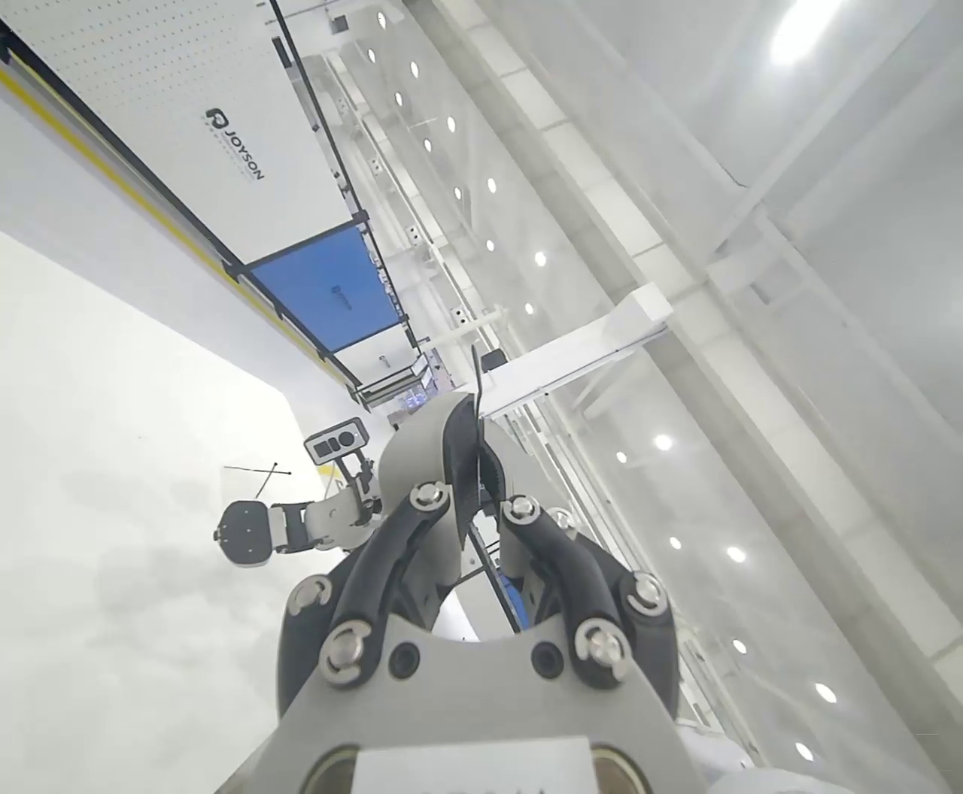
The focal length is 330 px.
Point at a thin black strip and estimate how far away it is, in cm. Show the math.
Pixel: (356, 219)
Opposite edges: (244, 272), (367, 214)
Span in the image = sqrt((367 - 244)^2 + (272 - 214)^2) = 136 px
True span: about 94.4 cm
Depth = focal length * true span / span in the image = 330 * 94.4 / 136 = 229.1 cm
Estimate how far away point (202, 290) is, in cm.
184.6
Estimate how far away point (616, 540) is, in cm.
571.0
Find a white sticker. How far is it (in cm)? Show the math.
Pixel: (533, 765)
Opposite edges: (356, 765), (592, 765)
Span in the image = 592 - 356 = 236 px
True span: about 3.7 cm
Depth = focal length * true span / span in the image = 330 * 3.7 / 236 = 5.2 cm
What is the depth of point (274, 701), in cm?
38.8
